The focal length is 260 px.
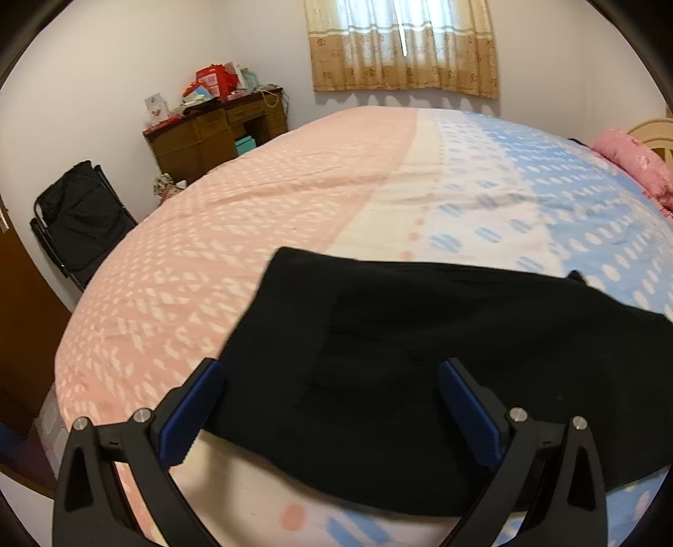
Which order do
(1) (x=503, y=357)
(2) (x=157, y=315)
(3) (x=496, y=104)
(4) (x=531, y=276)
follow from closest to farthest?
(1) (x=503, y=357) → (4) (x=531, y=276) → (2) (x=157, y=315) → (3) (x=496, y=104)

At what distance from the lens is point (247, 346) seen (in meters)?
0.128

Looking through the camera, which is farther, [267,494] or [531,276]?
[531,276]

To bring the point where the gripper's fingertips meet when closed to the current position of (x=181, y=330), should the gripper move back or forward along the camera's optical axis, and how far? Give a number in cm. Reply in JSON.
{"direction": "forward", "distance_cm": 3.0}

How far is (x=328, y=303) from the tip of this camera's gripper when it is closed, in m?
0.029

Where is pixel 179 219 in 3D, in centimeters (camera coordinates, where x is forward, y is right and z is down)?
(30.1, -20.4, -9.2)

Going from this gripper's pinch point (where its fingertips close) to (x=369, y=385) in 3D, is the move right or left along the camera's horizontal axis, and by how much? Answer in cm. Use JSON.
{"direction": "right", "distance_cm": 1.9}

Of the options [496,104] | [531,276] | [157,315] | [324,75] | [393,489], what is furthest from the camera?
[324,75]

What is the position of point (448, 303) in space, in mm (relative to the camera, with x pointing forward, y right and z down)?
(143, 72, 10)

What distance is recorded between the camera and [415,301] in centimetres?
14.3

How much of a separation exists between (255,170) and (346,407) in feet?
1.322

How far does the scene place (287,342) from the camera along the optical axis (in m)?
0.131

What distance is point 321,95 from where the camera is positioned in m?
1.860

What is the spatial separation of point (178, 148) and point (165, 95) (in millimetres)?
648

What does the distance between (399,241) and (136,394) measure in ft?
0.788

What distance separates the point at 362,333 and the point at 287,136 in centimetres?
69.3

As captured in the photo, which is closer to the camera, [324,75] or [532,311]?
[532,311]

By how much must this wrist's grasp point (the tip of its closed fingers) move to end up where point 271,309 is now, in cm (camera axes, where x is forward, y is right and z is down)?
(1.4, -3.3, -2.1)

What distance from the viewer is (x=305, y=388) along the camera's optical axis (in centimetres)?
11.4

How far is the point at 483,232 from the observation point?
0.222 meters

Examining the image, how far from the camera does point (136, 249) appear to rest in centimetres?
26.8

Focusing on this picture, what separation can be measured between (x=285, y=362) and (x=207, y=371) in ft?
0.130

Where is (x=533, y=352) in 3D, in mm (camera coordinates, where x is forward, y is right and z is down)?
(115, 124, 40)

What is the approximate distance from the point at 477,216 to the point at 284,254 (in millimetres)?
217

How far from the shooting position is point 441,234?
8.88 inches

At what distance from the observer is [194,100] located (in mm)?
1348
